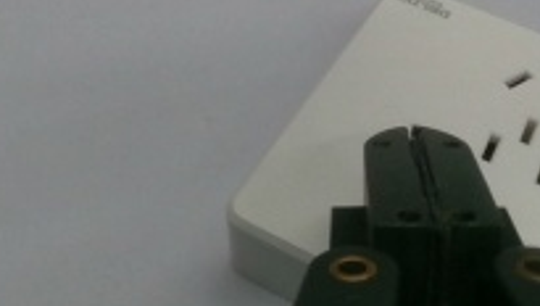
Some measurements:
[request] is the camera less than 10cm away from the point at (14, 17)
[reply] nope
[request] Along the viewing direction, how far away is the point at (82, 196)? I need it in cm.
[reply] around 14.7cm
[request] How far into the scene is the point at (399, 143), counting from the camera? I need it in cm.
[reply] around 9.6cm
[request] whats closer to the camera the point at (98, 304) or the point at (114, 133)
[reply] the point at (98, 304)
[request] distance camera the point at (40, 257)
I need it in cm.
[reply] around 13.8cm
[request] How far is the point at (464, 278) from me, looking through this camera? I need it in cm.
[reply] around 7.5cm
